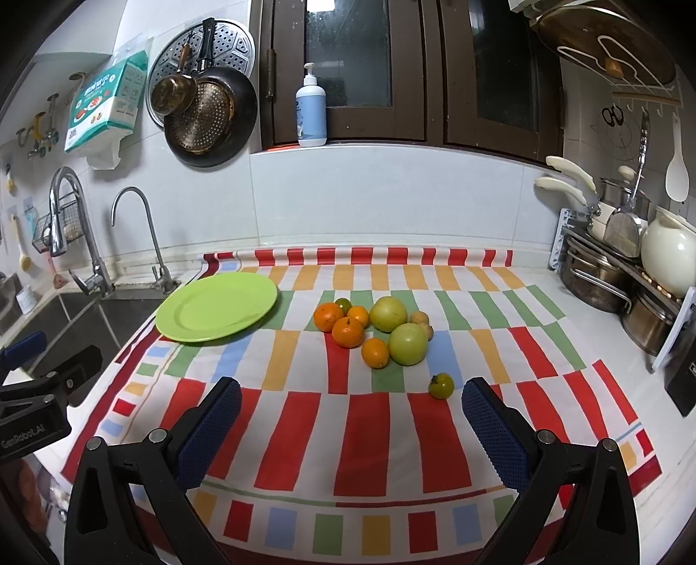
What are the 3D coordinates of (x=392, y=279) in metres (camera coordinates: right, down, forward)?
(0.077, -0.037, 0.504)

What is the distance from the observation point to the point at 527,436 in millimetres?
62

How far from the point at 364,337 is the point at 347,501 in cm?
21.8

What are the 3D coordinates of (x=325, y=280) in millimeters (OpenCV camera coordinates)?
(-50, -35, 505)

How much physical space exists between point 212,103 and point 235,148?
11.2cm

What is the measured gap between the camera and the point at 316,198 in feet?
1.689

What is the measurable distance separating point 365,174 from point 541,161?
0.472 m

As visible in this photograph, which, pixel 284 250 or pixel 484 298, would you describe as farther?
pixel 284 250

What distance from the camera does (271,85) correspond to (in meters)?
0.424

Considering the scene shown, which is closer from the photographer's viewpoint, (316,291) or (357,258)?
(316,291)

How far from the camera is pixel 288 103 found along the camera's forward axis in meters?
0.460

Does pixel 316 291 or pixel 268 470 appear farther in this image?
pixel 316 291

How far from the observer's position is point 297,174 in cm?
48.9

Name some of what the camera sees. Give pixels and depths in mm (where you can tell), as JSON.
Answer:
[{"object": "green plate", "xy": [218, 307], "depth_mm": 420}, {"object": "striped cloth", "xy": [305, 417], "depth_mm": 251}, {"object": "sink", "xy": [109, 313]}]

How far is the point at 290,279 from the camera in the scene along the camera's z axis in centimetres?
51.1

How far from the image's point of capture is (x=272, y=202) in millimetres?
519

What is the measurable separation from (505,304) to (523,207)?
26.4cm

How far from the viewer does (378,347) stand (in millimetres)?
304
